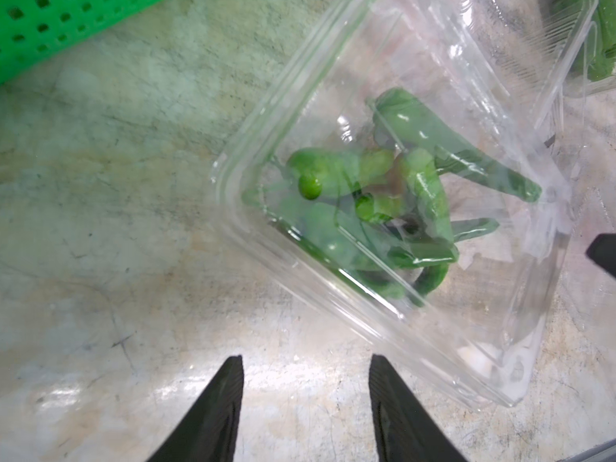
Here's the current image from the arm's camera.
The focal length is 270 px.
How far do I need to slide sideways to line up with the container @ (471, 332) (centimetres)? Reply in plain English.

The off-center distance of the container @ (471, 332) from the gripper centerline is 13.6 cm right.

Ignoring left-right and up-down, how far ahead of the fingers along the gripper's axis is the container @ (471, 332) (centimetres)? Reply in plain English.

The gripper's remaining advance to be level with the container @ (471, 332) is 9.6 cm.

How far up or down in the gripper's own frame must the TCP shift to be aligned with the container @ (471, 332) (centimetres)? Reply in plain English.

The TCP, moving up or down in the gripper frame to center on the container @ (471, 332), needs to go 8.8 cm down.

